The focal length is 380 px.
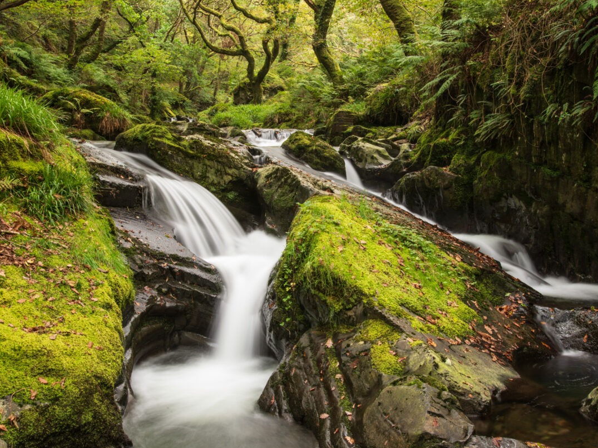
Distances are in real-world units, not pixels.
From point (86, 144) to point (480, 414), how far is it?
877 centimetres

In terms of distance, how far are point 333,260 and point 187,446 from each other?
2.44 metres

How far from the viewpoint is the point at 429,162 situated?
942cm

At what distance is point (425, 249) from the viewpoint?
5.87 metres

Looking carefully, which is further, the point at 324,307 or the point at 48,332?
the point at 324,307

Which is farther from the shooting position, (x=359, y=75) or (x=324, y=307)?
(x=359, y=75)

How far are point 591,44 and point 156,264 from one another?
735 cm

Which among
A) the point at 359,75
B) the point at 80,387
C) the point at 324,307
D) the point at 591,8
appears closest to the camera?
the point at 80,387

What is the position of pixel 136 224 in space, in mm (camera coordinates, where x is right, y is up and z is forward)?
(-2849, -3, 6716)

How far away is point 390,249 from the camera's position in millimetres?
5532

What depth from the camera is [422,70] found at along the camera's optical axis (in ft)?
32.5

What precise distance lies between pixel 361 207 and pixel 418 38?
21.2 feet

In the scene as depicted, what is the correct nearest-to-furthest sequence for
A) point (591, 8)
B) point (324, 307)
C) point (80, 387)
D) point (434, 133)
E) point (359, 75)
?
1. point (80, 387)
2. point (324, 307)
3. point (591, 8)
4. point (434, 133)
5. point (359, 75)

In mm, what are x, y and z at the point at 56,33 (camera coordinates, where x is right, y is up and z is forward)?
(-11640, 9171, 18530)

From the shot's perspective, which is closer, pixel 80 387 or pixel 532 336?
pixel 80 387

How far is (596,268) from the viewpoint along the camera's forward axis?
6.67 metres

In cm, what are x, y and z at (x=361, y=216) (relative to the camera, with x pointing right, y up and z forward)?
(106, 13, 636)

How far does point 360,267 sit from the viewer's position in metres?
4.69

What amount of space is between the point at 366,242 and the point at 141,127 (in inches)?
290

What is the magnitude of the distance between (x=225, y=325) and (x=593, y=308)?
18.0ft

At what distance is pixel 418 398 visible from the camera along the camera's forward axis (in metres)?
3.03

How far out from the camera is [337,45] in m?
30.6

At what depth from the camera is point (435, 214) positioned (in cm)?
881
